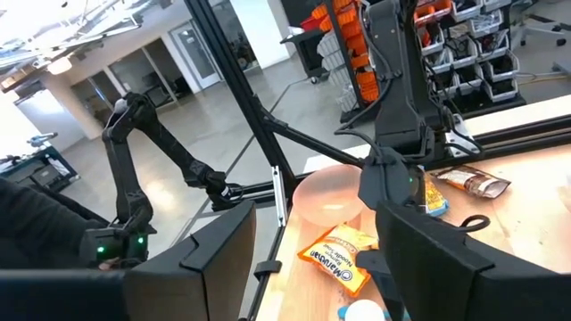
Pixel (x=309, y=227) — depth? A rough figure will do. About 66 centimetres
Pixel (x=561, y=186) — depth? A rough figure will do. About 48 centimetres
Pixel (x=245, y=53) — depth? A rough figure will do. About 572 centimetres
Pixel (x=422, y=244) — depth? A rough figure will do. About 8 centimetres
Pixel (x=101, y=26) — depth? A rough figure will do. About 504 centimetres
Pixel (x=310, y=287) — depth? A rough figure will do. About 52 centimetres
